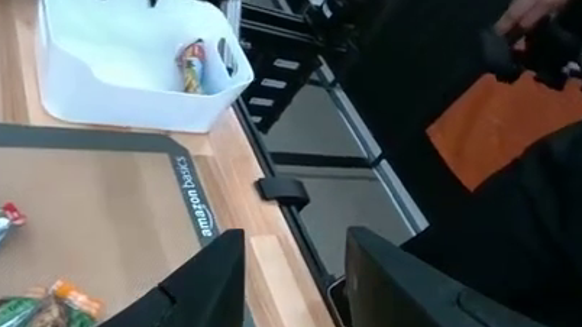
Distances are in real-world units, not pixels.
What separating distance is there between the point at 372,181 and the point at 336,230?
494mm

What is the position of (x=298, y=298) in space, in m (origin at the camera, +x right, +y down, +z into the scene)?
(0.006, 0.124, 0.430)

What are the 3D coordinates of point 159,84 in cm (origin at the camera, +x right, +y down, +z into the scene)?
(-14.7, -8.8, 51.6)

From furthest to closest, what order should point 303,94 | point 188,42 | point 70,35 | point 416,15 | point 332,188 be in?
point 303,94 → point 416,15 → point 332,188 → point 188,42 → point 70,35

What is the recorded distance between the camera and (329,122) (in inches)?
99.02

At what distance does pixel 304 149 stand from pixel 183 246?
6.030ft

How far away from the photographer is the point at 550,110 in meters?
1.848

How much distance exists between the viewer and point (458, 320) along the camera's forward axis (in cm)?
6.6

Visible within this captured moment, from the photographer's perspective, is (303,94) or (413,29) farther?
(303,94)

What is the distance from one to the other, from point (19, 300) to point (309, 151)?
1.986 meters

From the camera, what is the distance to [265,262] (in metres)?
0.437

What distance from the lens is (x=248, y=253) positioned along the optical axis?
1.420ft

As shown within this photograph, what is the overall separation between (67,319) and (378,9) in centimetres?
64.7

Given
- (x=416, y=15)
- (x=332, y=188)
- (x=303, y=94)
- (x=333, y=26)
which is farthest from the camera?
(x=303, y=94)

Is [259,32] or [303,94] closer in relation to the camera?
[259,32]

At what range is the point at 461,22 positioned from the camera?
2144mm

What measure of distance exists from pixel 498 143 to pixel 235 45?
1759mm

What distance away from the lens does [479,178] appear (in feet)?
6.791

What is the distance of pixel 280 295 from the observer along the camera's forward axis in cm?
42.1

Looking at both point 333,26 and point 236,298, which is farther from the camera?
point 333,26

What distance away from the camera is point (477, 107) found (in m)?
2.078

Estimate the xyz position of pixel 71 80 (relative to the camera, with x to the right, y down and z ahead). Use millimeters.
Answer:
(-187, -71, 386)

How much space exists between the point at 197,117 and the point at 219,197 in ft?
0.287
